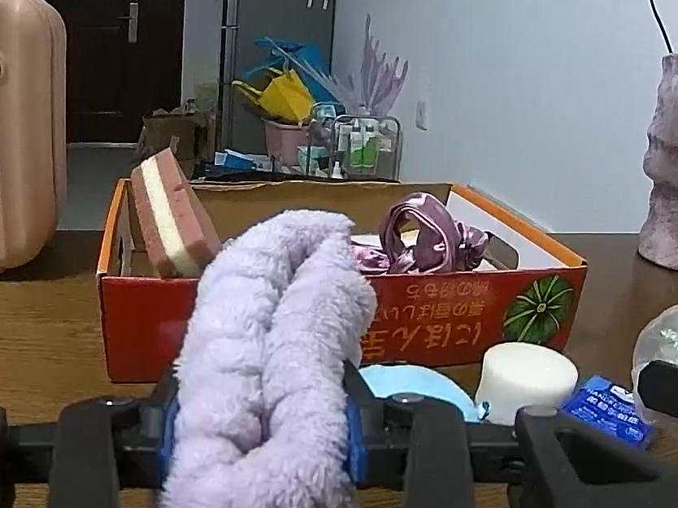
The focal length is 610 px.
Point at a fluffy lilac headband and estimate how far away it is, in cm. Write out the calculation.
Pixel: (275, 354)
Edge pixels: (174, 365), (343, 385)
Span in pixels = sqrt((343 - 174)^2 + (385 - 365)^2) = 170 px
Actual span: about 3.6 cm
Depth = focal length * actual span / span in pixels = 610 * 3.6 / 170 = 12.9 cm
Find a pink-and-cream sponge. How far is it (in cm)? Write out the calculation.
Pixel: (174, 215)
Edge pixels: (141, 234), (200, 202)
Span in pixels = sqrt((200 - 141)^2 + (234 - 202)^2) = 67 px
Actual span: about 3.9 cm
Depth = focal length * actual span / span in pixels = 610 * 3.9 / 67 = 35.5 cm
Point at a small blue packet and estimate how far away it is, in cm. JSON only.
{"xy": [612, 402], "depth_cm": 29.9}
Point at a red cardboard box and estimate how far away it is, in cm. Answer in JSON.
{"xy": [441, 322], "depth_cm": 37.8}
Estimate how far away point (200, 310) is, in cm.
14.0
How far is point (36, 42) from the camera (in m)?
0.436
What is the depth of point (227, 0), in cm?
291.1
